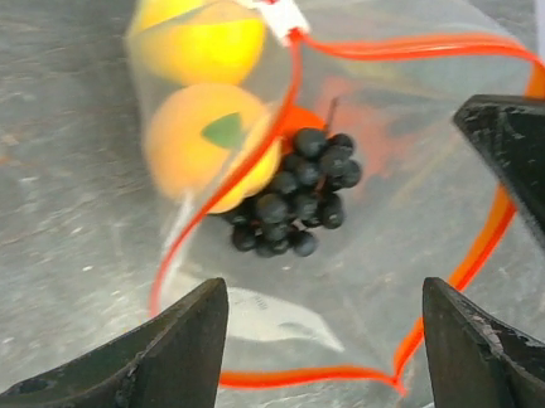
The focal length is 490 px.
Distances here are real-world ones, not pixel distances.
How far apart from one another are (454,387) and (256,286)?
1.045 feet

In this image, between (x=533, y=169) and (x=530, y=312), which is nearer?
(x=533, y=169)

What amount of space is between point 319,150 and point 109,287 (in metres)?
0.18

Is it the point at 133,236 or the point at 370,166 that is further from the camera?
the point at 370,166

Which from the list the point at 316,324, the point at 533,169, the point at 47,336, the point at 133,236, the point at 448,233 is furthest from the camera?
the point at 448,233

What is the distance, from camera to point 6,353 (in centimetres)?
32.9

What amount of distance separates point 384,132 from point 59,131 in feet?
0.95

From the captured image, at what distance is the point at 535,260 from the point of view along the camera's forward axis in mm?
625

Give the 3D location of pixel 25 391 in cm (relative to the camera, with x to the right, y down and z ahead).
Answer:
(-3.7, 2.8, 7.7)

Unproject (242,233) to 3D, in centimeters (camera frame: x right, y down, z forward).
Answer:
(-1.9, 2.0, 34.1)

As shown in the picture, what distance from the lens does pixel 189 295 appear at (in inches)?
5.27

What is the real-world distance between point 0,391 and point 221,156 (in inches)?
8.54

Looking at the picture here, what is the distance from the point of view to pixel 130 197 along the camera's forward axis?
0.37 meters

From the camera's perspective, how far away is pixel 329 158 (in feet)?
0.99

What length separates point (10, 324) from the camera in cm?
33.1

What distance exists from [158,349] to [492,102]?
14.1 cm

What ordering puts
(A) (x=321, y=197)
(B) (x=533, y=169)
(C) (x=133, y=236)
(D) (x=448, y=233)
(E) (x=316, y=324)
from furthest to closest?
(D) (x=448, y=233), (E) (x=316, y=324), (C) (x=133, y=236), (A) (x=321, y=197), (B) (x=533, y=169)

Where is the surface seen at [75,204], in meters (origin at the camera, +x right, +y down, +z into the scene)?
(-0.132, 0.001, 0.350)

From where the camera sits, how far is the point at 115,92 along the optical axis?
1.193ft

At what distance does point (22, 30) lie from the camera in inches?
13.22

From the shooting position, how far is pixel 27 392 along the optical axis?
76mm

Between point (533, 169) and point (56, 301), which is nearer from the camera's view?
point (533, 169)

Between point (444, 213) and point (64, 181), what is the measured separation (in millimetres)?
381
